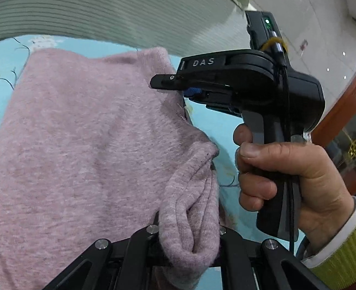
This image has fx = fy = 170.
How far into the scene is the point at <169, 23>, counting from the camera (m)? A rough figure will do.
0.37 m
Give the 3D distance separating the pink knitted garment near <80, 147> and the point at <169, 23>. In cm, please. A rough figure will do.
41 cm
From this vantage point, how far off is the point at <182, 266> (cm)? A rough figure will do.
7 cm
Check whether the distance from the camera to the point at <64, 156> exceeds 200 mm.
no
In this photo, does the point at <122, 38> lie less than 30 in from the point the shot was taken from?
yes
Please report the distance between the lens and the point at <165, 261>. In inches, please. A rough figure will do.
3 in
